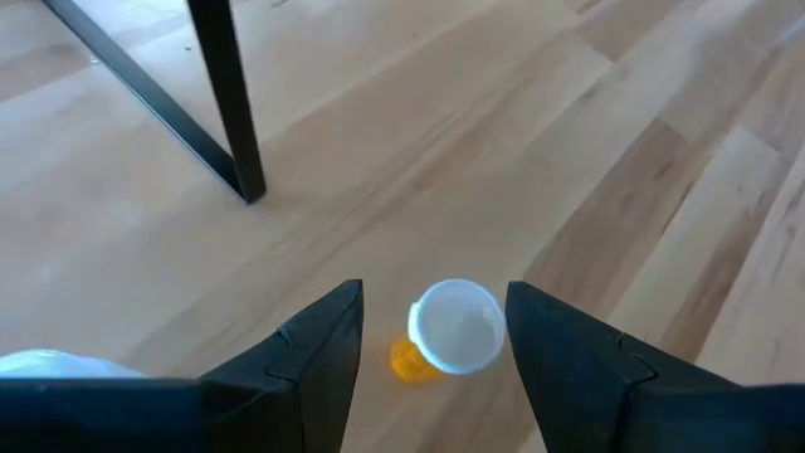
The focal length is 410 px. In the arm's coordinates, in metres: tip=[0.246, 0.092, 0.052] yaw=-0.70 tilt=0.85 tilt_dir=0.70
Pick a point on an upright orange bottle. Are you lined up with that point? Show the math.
Upright orange bottle: at (443, 334)
Where the gripper would land, going straight down: (437, 306)
Gap right in the image ≈ 0.002 m
Gap up in the image ≈ -0.007 m
Image right, in the arm's axes = (cos(yaw), sin(yaw)) = (cos(-0.70), sin(-0.70)) = (0.765, -0.644)
Image up, in the arm's axes = (-sin(yaw), cos(yaw)) = (0.644, 0.765)
Move = gap right × image right + gap up × image up = 0.002 × (0.765, -0.644) + (-0.007) × (0.644, 0.765) = (-0.003, -0.007) m
Goal = tip + move = (0.246, 0.092) + (-0.003, -0.007) = (0.243, 0.085) m
Distance to move = √((-0.003)² + (-0.007)²) = 0.008 m
Lined up (within 0.02 m)? 0.008 < 0.02, so yes
